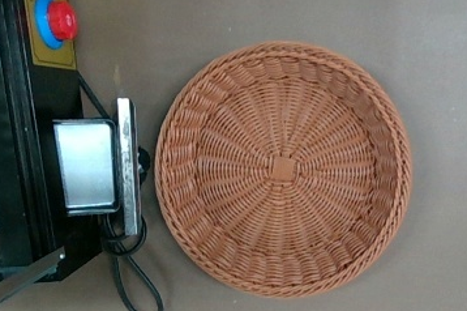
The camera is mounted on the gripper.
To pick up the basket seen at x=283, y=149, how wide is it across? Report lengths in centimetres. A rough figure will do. 29 centimetres
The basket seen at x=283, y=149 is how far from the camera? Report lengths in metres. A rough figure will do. 0.61 metres
